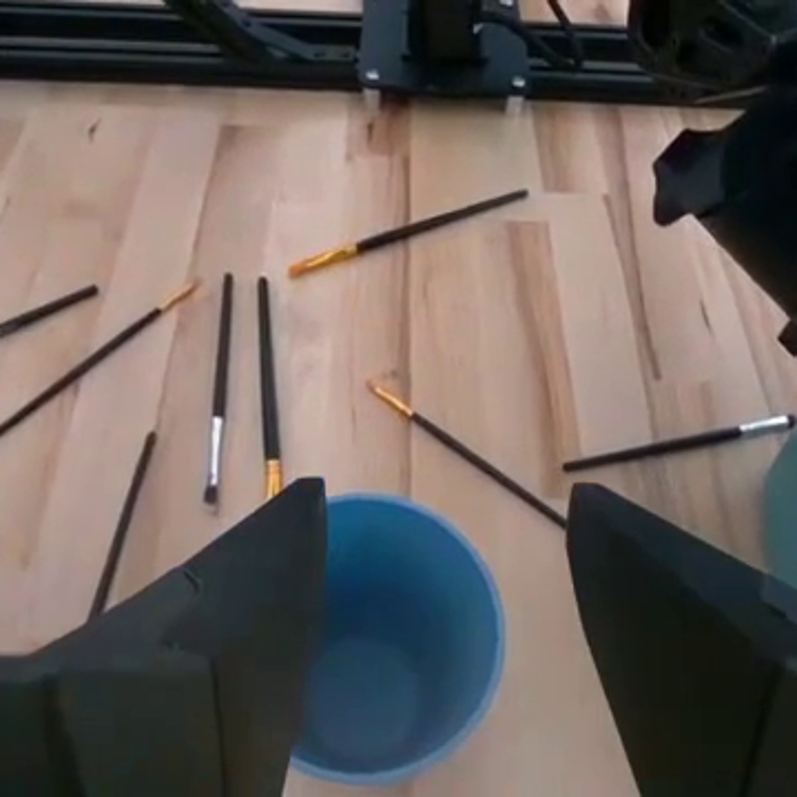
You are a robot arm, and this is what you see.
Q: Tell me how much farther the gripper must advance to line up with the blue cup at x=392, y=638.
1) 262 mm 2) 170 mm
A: 2
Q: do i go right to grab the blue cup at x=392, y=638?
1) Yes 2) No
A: 2
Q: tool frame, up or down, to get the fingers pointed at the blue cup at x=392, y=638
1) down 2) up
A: 1
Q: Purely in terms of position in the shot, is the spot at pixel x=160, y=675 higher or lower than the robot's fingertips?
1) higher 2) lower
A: 2
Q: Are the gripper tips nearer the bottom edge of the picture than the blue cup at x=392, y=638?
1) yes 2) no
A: 2
